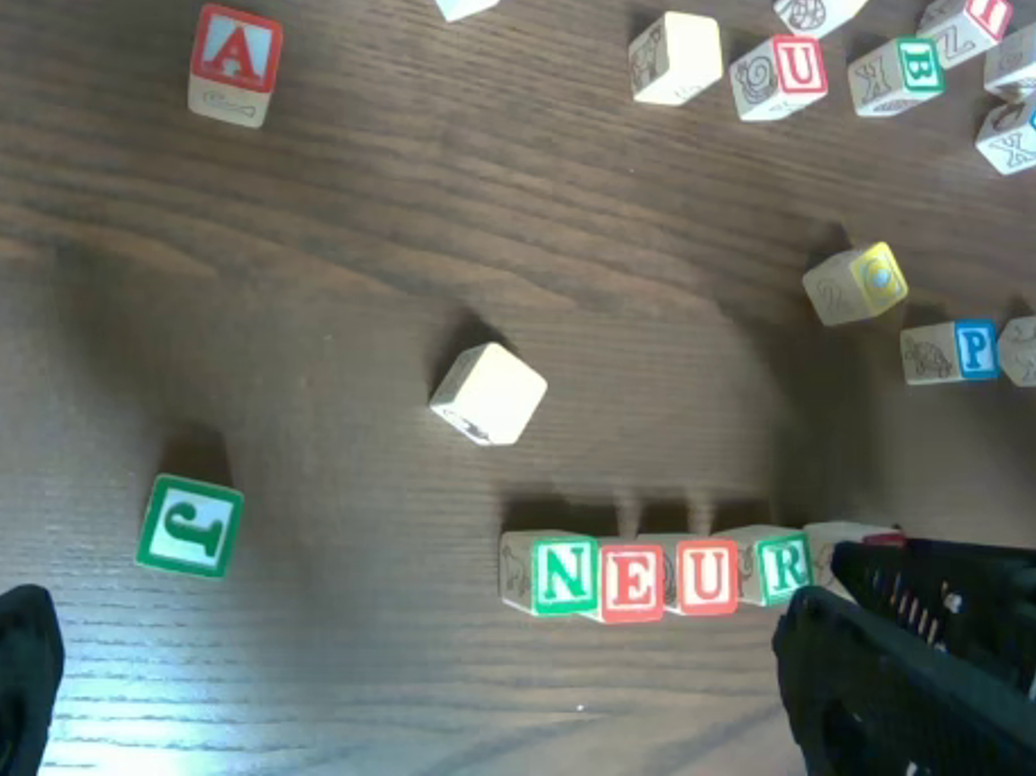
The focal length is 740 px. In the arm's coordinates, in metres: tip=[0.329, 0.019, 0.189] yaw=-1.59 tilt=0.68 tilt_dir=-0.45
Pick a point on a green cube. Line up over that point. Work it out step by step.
Green cube: pixel (193, 514)
Where the gripper would land: (239, 528)
Offset right in the image ~ -0.019 m
Offset up in the image ~ 0.007 m
Image right, in the arm's axes = (cos(yaw), sin(yaw)) = (cos(-1.59), sin(-1.59)) = (-0.019, -1.000)
Image up, in the arm's axes = (-sin(yaw), cos(yaw)) = (1.000, -0.019)
Move = offset right * image right + offset up * image up = -0.019 * (-0.019, -1.000) + 0.007 * (1.000, -0.019) = (0.007, 0.019) m
Goal = tip + move = (0.329, 0.019) + (0.007, 0.019) = (0.336, 0.038) m
Distance to move = sqrt(0.007**2 + 0.019**2) = 0.02025 m
Lined up already (within 0.02 m)? 0.02025 >= 0.02, so no
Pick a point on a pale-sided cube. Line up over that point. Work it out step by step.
Pale-sided cube: pixel (489, 392)
Where the gripper would land: (239, 528)
Offset right in the image ~ 0.089 m
Offset up in the image ~ 0.054 m
Image right, in the arm's axes = (cos(yaw), sin(yaw)) = (cos(-1.59), sin(-1.59)) = (-0.019, -1.000)
Image up, in the arm's axes = (-sin(yaw), cos(yaw)) = (1.000, -0.019)
Move = offset right * image right + offset up * image up = 0.089 * (-0.019, -1.000) + 0.054 * (1.000, -0.019) = (0.052, -0.090) m
Goal = tip + move = (0.329, 0.019) + (0.052, -0.090) = (0.381, -0.071) m
Distance to move = sqrt(0.052**2 + (-0.090)**2) = 0.104 m
Lined up already (within 0.02 m)? 0.104 >= 0.02, so no
